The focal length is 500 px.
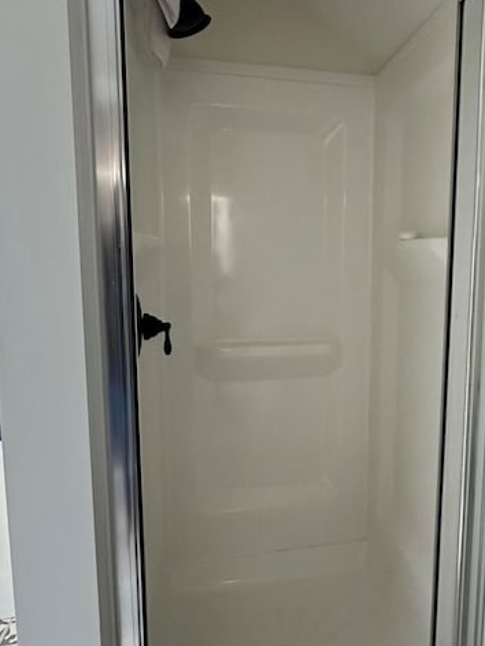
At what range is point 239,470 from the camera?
6.67 feet

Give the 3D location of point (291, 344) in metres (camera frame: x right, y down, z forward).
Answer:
(0.21, 0.08, 2.00)

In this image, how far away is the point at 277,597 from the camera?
193 centimetres

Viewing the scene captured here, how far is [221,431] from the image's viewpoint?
6.62ft

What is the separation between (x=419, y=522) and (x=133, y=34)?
1586mm

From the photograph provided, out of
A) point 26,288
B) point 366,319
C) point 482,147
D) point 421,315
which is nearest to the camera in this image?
point 26,288

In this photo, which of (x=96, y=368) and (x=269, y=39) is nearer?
(x=96, y=368)

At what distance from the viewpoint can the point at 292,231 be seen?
6.33 feet

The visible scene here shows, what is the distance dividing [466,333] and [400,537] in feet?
3.00

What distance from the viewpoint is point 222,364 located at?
1.99 m

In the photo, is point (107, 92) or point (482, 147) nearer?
point (107, 92)

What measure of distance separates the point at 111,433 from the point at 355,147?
145 centimetres

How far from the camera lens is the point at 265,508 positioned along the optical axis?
2.04m

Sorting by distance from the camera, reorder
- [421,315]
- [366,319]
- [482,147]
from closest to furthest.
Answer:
[482,147] < [421,315] < [366,319]

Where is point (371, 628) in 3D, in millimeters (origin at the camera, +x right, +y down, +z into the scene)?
(462, 1066, 1723)

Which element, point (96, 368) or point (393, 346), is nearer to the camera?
point (96, 368)

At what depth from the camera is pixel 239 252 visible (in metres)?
1.93

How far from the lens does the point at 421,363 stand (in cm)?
154

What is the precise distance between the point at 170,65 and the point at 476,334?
1.43 metres

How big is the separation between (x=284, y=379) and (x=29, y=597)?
1265 mm

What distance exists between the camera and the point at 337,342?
201 centimetres

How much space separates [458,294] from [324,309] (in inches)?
33.4

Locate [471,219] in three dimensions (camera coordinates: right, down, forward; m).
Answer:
(0.55, -0.25, 1.11)
